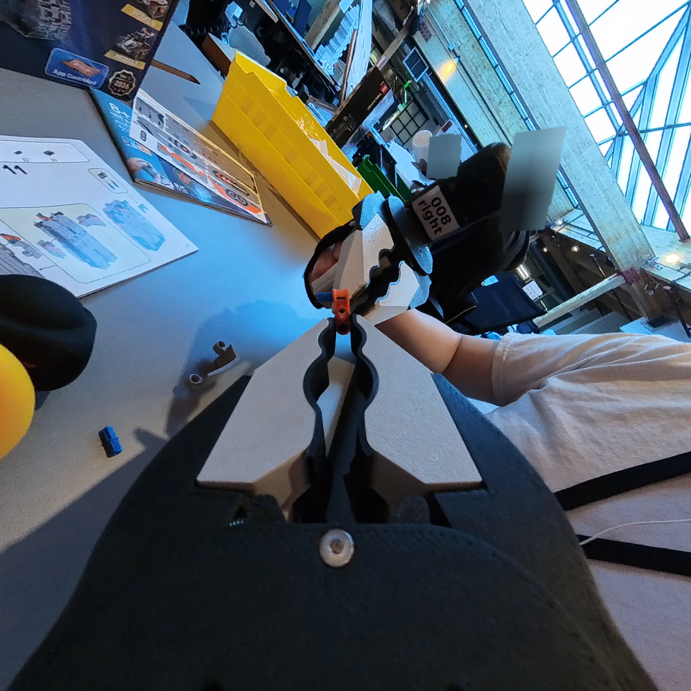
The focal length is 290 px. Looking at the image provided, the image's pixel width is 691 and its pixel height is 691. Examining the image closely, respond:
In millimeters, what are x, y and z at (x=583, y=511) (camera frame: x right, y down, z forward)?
(195, 136, 237)

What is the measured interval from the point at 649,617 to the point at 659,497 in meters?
0.084

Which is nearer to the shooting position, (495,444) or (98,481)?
(495,444)

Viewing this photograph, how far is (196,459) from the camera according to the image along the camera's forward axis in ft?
0.227

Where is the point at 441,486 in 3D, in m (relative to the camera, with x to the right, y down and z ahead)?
(0.021, 0.031, 0.064)

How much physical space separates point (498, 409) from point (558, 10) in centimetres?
756.7

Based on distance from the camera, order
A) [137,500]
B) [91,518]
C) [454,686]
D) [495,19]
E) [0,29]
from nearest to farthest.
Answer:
[454,686]
[137,500]
[91,518]
[0,29]
[495,19]

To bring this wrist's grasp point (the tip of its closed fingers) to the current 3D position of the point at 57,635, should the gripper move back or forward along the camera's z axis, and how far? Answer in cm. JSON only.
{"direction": "back", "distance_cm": 10.9}

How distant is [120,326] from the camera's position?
0.196m

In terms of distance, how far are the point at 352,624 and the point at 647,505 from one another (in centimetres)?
30.3

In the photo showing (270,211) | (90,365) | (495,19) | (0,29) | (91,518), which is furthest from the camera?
(495,19)

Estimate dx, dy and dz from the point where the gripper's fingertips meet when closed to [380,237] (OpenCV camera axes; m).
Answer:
(0.025, -0.061, 0.050)

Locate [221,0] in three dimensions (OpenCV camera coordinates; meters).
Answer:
(-0.963, -2.684, 2.253)

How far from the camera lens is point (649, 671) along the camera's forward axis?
0.166 meters

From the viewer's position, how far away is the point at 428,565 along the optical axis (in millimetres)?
48

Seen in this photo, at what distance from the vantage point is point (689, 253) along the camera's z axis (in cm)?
491.0

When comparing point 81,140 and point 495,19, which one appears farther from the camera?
point 495,19

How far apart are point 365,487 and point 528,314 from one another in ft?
4.112

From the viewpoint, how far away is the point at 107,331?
188 millimetres

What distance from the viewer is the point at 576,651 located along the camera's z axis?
40 mm

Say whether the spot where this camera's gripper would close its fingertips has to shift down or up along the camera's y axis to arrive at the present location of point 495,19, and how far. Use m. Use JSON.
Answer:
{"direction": "up", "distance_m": 4.864}

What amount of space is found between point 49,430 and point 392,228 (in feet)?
0.793

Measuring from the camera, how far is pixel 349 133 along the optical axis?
1.022m

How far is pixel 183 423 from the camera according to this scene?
0.631 ft

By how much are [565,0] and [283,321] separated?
679.2 centimetres

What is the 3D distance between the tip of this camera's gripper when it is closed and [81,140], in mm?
302
